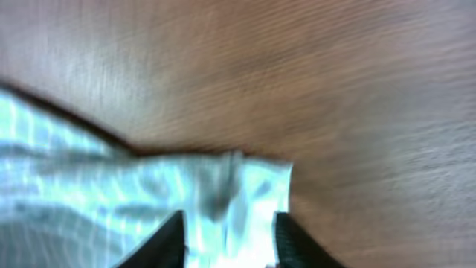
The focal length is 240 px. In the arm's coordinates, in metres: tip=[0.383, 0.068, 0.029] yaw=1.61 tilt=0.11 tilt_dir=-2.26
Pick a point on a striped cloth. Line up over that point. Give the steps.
Striped cloth: pixel (90, 198)
Spot straight below the gripper: (241, 174)
Offset right in the image ≈ -0.092 m
Offset up in the image ≈ -0.023 m
Image right, in the arm's axes = (cos(yaw), sin(yaw)) = (cos(1.61), sin(1.61)) = (-0.039, 0.999)
Image up, in the arm's axes = (-sin(yaw), cos(yaw)) = (-0.999, -0.039)
Move = offset right × image right + offset up × image up = -0.092 × (-0.039, 0.999) + (-0.023) × (-0.999, -0.039) = (0.027, -0.091) m
New position = tip + move = (0.383, 0.068) + (0.027, -0.091) = (0.410, -0.023) m
Length of the move = √(0.027² + (-0.091)²) = 0.095 m
Already lined up (within 0.02 m)? 0.095 ≥ 0.02, so no
